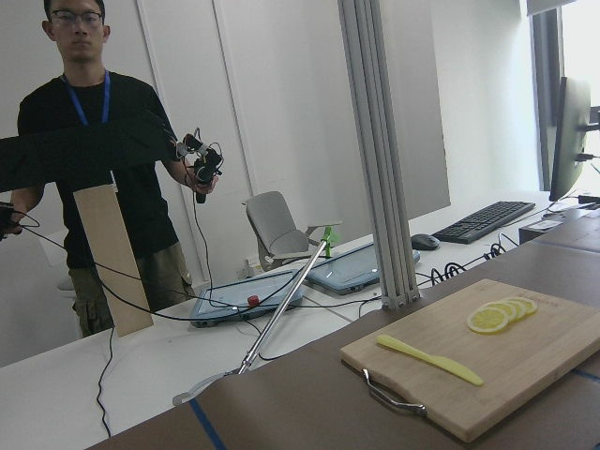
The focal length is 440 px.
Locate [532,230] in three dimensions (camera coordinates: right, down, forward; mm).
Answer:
(607, 7, 1141)

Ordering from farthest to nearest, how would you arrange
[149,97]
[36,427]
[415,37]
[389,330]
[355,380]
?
[415,37]
[149,97]
[36,427]
[389,330]
[355,380]

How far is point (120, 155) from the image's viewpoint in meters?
1.096

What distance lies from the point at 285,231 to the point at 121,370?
1391 mm

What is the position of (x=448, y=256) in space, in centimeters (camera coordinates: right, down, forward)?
(42.6, 8.3, 125.4)

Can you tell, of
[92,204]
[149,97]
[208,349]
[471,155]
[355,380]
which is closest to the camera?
[355,380]

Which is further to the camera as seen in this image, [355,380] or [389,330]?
[389,330]

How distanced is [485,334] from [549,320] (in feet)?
0.316

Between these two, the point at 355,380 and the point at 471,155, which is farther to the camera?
the point at 471,155

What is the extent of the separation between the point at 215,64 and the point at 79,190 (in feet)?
5.337

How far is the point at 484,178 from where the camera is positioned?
270.7 centimetres

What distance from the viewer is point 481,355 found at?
568 mm

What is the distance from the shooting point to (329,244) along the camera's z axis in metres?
1.377

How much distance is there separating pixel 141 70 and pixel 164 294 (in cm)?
132.2

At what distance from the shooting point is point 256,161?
2651 millimetres

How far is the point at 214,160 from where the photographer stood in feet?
4.063

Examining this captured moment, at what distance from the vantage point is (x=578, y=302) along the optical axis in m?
0.686

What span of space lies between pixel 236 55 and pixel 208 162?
151.7 centimetres

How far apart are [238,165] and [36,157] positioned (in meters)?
1.616

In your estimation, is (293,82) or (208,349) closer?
(208,349)

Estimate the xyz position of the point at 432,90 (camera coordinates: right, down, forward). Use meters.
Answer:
(0.745, -0.772, 2.455)

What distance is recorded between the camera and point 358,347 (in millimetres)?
643

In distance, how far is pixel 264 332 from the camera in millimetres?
935
